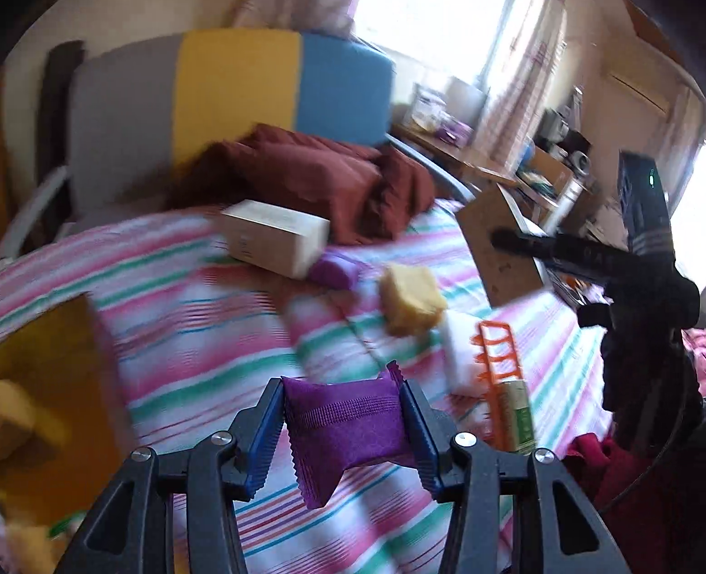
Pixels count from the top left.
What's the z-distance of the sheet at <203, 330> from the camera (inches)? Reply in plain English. Maybe 8.7 inches.
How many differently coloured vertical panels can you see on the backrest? I can see three coloured panels on the backrest.
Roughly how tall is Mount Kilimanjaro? Mount Kilimanjaro is about 5,895 metres tall.
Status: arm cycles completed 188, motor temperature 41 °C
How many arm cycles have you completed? I have completed 188 arm cycles.
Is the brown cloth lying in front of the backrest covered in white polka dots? No, the brown cloth is plain, with no polka dots on it.
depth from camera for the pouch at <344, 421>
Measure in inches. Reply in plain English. Depth: 3.9 inches.
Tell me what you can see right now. I see my gripper holding a small packet above a striped cloth with boxes and other objects on it, with another robot arm on the right and a window behind.
